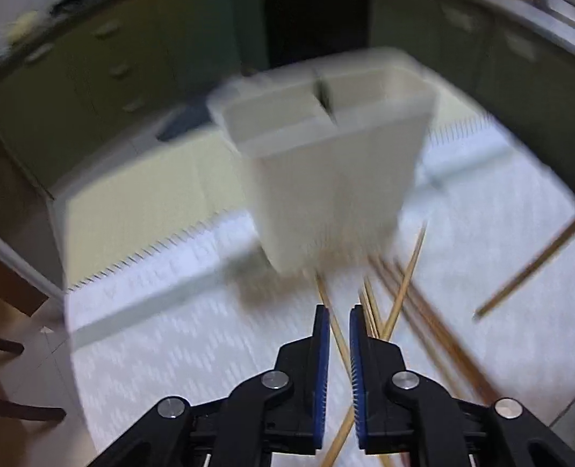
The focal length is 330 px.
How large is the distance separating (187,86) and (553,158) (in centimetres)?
169.0

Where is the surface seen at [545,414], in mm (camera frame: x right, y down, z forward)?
(223, 166, 195)

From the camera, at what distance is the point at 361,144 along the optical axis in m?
0.194

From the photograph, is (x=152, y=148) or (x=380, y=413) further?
(x=152, y=148)

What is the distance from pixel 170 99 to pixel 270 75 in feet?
1.810

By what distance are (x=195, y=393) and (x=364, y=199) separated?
0.704 feet

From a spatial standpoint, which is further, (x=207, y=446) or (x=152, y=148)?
(x=152, y=148)

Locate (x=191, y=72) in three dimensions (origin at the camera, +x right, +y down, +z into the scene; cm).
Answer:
(-54.0, -84.5, 157.0)

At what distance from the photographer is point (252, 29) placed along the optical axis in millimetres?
1433

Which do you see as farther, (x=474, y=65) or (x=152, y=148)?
(x=152, y=148)

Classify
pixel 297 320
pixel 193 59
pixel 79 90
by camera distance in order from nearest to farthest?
pixel 297 320 → pixel 79 90 → pixel 193 59

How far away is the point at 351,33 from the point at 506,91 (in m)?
0.581

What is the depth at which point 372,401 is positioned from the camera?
0.071 metres

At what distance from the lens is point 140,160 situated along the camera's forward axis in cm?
42.1

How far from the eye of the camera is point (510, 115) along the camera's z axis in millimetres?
706

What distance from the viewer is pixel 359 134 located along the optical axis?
0.608 ft

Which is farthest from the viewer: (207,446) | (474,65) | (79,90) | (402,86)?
(79,90)

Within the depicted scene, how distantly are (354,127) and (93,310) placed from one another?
311 millimetres

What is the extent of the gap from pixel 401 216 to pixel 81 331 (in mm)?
362

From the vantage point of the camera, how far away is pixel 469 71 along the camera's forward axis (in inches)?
28.91

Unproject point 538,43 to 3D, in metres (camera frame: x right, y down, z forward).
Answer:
(0.565, -0.456, 0.510)

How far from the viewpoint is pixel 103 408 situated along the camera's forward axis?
0.814 feet

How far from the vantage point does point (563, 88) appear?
0.522 meters
